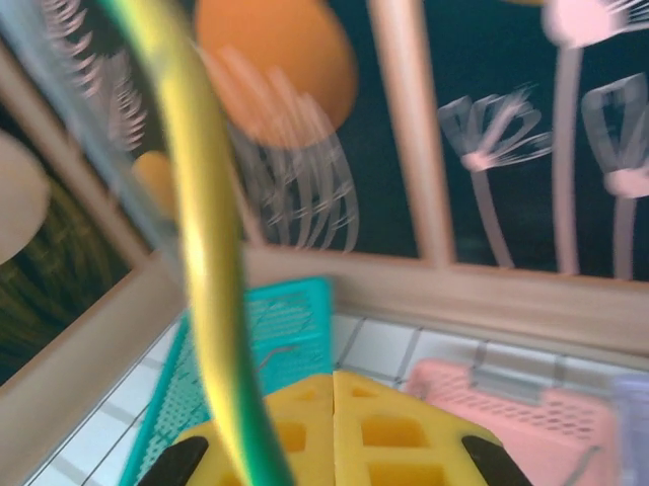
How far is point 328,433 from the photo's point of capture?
6.4 cm

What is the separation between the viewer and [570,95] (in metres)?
0.374

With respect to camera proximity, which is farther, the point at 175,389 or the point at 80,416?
the point at 80,416

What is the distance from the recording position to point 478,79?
0.401 metres

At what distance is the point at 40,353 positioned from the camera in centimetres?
71.0

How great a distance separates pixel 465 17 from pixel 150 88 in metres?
0.482

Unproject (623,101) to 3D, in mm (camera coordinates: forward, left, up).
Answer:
(359, -270, 132)

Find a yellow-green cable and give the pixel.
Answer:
(208,253)

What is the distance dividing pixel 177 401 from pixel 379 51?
0.538 metres

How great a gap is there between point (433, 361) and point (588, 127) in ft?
1.003

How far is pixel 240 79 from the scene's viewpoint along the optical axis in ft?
1.756

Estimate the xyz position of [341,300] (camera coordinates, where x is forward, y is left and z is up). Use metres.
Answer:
(0.759, -0.032, -0.100)

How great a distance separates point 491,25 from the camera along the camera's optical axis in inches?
14.41

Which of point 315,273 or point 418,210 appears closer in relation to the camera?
point 418,210

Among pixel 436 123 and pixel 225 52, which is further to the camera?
pixel 225 52

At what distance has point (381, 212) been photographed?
1.886 ft

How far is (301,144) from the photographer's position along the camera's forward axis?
0.561 metres

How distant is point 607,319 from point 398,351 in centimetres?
28.4
